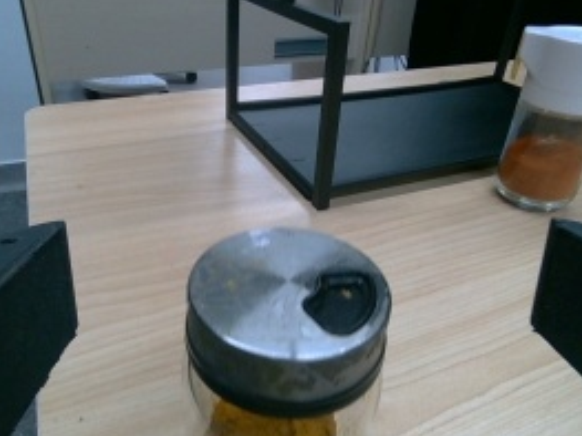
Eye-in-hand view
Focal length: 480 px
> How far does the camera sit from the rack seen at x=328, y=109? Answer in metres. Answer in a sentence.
Relative to the camera, the rack seen at x=328, y=109 sits at a depth of 0.362 m.
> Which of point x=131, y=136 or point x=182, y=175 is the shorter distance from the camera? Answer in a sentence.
Of point x=182, y=175 and point x=131, y=136, the one nearer the lens is point x=182, y=175.
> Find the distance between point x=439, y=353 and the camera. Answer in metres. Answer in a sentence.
Along the camera's viewing axis, point x=439, y=353 is 0.264 m out.
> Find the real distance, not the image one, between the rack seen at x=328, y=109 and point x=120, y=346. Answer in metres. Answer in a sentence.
A straight line from the rack seen at x=328, y=109 to point x=120, y=346 would be 0.222 m long.
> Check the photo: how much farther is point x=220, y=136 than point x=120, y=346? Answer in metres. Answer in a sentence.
The distance from the camera to point x=220, y=136 exceeds that to point x=120, y=346 by 0.263 m.
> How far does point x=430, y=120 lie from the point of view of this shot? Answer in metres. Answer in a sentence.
Point x=430, y=120 sits 0.558 m from the camera.
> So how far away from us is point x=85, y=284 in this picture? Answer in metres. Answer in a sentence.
Along the camera's viewing axis, point x=85, y=284 is 0.286 m out.
